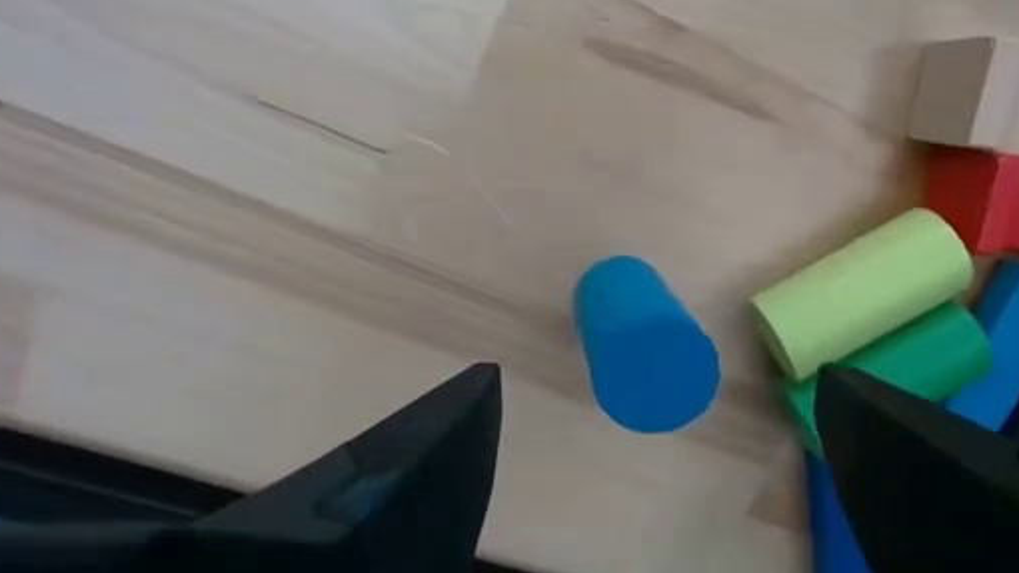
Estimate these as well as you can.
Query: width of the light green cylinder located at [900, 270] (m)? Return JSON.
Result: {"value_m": 0.028}
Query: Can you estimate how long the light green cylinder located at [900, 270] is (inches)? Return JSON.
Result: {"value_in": 2.5}
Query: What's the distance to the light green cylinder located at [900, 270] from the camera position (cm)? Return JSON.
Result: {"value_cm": 19.3}
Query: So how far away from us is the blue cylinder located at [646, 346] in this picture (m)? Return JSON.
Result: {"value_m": 0.152}
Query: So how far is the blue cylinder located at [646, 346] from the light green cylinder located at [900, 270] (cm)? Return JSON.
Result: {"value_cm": 9.0}
